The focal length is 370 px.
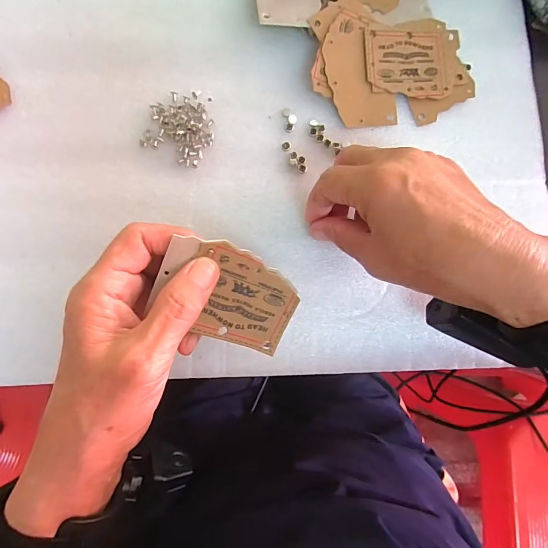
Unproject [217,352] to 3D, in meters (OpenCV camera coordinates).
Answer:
(-0.040, 0.055, 0.263)

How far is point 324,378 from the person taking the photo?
1.370 feet

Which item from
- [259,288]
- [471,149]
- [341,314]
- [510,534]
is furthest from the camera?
[510,534]

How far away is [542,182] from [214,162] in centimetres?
25.6

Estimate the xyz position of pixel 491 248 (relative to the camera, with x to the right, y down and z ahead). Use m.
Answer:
(0.104, -0.012, 0.178)

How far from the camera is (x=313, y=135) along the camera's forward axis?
0.29m

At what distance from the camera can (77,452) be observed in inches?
6.66

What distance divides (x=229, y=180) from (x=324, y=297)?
0.11 meters

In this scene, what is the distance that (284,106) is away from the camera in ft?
0.95

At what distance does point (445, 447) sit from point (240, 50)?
1.05m

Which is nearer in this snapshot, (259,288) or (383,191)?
(383,191)

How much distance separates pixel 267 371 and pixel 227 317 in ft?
0.21

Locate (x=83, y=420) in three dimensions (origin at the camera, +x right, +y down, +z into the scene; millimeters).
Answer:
(-86, 66, 167)

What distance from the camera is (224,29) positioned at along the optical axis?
296mm

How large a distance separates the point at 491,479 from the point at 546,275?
1.767 feet

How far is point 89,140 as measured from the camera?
0.28 m

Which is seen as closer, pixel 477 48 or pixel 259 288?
pixel 259 288

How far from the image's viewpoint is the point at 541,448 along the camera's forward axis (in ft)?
1.76

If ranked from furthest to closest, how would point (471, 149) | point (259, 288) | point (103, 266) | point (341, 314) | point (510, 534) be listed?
point (510, 534), point (471, 149), point (341, 314), point (259, 288), point (103, 266)

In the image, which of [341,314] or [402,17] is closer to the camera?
[341,314]

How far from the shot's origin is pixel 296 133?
0.29 m

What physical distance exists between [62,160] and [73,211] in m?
0.04

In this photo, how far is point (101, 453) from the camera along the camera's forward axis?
17.4 centimetres
